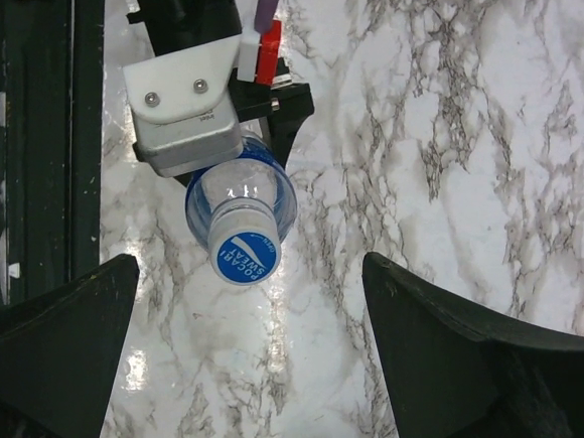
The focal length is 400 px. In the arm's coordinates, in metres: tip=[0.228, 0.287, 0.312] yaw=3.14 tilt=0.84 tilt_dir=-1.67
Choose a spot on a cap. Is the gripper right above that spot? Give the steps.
Cap: pixel (245, 249)
Spot straight below the gripper: (246, 258)
Gap right in the image ≈ -0.001 m
Gap up in the image ≈ 0.004 m
Image right, in the arm's axes = (cos(yaw), sin(yaw)) = (cos(3.14), sin(3.14)) = (-1.000, 0.002)
Image up, in the arm's axes = (-sin(yaw), cos(yaw)) = (-0.002, -1.000)
Move = gap right * image right + gap up * image up = -0.001 * (-1.000, 0.002) + 0.004 * (-0.002, -1.000) = (0.001, -0.004) m
Goal = tip + move = (0.228, 0.287) + (0.001, -0.004) = (0.229, 0.283) m
Length of the move = sqrt(0.001^2 + (-0.004)^2) = 0.004 m
Lined up (within 0.02 m)? 0.004 < 0.02, so yes
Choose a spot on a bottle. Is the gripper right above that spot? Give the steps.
Bottle: pixel (240, 198)
Spot straight below the gripper: (246, 258)
Gap right in the image ≈ -0.002 m
Gap up in the image ≈ 0.024 m
Image right, in the arm's axes = (cos(yaw), sin(yaw)) = (cos(3.14), sin(3.14)) = (-1.000, 0.002)
Image up, in the arm's axes = (-sin(yaw), cos(yaw)) = (-0.002, -1.000)
Move = gap right * image right + gap up * image up = -0.002 * (-1.000, 0.002) + 0.024 * (-0.002, -1.000) = (0.002, -0.024) m
Goal = tip + move = (0.228, 0.287) + (0.002, -0.024) = (0.230, 0.263) m
Length of the move = sqrt(0.002^2 + (-0.024)^2) = 0.024 m
Lined up (within 0.02 m)? 0.024 >= 0.02, so no
